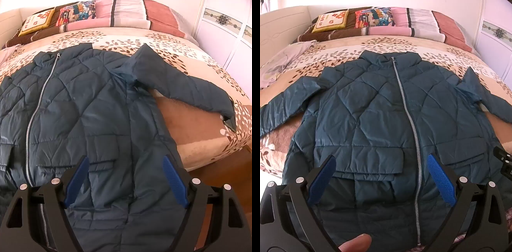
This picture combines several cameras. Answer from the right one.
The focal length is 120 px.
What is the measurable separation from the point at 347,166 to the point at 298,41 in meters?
1.257

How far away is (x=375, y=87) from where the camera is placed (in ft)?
0.992

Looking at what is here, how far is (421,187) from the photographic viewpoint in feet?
0.641

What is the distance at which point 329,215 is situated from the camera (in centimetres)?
13.5

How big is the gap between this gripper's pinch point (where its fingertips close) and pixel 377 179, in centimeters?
7.0

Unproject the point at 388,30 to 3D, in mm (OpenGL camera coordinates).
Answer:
(36, 807, -763)

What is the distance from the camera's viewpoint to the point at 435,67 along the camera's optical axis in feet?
1.306

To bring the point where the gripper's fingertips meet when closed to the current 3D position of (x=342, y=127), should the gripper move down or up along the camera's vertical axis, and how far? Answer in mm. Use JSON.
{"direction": "up", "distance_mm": 30}

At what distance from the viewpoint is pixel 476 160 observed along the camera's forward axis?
0.197 metres

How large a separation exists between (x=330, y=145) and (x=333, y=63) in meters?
0.419

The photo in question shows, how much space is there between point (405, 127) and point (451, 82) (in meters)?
0.275

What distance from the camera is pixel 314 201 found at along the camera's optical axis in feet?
0.199

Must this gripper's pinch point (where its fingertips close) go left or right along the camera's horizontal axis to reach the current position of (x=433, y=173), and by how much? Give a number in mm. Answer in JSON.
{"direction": "right", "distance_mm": 49}

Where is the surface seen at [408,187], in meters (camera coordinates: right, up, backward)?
(0.041, -0.109, -0.191)

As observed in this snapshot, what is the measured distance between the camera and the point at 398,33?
2.575 feet

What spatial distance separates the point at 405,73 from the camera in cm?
36.7

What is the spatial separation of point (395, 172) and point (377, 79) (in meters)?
0.257

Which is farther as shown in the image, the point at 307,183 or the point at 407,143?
the point at 407,143

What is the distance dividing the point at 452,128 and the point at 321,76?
40.1 centimetres

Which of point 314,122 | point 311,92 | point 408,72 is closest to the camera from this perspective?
point 314,122

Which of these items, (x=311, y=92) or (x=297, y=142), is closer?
(x=297, y=142)

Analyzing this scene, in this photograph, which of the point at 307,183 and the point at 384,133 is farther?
the point at 384,133

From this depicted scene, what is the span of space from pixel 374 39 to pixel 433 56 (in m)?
0.445

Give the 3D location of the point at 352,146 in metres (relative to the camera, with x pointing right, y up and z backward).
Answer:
(-0.058, -0.035, -0.199)

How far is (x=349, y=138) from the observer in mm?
208

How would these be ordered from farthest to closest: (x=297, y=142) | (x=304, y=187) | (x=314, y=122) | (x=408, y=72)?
(x=408, y=72) → (x=314, y=122) → (x=297, y=142) → (x=304, y=187)

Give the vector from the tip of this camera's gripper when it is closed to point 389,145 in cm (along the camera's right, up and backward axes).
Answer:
(1.2, 0.0, -7.2)
